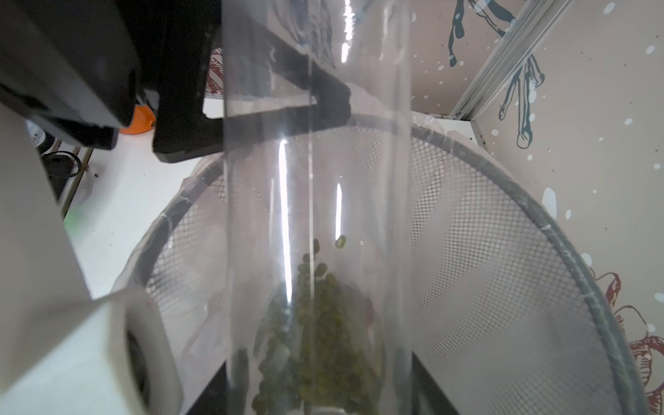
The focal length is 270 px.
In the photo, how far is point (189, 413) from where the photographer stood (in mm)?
65

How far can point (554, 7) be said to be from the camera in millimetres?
463

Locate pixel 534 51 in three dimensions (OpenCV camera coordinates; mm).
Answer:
(367, -264, 515)

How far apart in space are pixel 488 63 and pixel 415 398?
660 mm

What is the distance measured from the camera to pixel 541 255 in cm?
17.2

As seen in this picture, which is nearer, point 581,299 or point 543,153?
point 581,299

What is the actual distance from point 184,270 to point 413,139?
0.15 meters

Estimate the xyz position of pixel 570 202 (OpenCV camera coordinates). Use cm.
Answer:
(37.3, -0.7, 44.9)

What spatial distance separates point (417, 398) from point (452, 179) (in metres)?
0.15

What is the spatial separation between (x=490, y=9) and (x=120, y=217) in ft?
2.22

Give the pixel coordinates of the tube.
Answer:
(316, 177)

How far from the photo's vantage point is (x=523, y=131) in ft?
1.74

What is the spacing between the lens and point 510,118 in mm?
559

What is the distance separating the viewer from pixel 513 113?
0.55 meters

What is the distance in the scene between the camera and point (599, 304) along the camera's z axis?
0.15 m

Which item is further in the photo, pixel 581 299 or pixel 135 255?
pixel 581 299

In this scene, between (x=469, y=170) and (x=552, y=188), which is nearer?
(x=469, y=170)

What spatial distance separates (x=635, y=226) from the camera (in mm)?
373
